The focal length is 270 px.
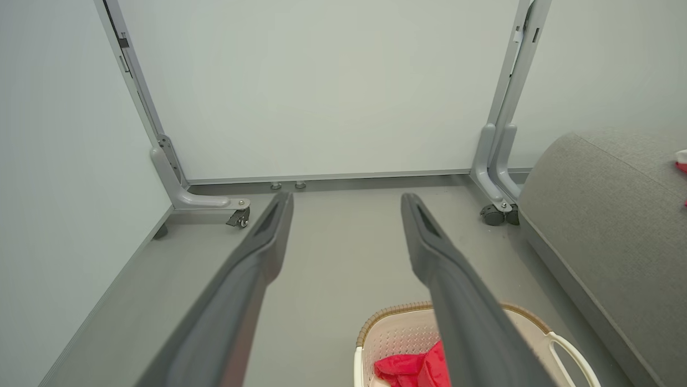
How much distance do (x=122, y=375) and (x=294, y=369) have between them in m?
0.329

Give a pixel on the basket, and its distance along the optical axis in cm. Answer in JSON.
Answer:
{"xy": [388, 322], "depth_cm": 43.7}

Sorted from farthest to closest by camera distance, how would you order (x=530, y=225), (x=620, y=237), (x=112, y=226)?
(x=530, y=225), (x=112, y=226), (x=620, y=237)

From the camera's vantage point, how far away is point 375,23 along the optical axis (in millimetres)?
640

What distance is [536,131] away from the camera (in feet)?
2.760

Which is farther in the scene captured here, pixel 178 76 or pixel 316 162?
pixel 316 162

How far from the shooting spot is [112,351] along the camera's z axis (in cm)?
52.5

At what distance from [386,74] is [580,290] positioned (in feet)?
2.095

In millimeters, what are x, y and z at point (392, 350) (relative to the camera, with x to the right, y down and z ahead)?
(85, 269, 471)

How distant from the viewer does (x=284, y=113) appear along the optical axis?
2.474ft

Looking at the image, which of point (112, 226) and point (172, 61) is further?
point (172, 61)

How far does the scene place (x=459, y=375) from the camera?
0.206ft

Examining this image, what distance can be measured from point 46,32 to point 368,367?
0.754 m

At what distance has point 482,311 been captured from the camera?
64mm

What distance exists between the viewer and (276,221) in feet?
0.294

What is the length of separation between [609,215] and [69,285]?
37.02 inches

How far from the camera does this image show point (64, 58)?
426 mm

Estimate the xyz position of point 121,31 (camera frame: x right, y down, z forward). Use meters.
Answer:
(-0.525, -0.382, 0.599)
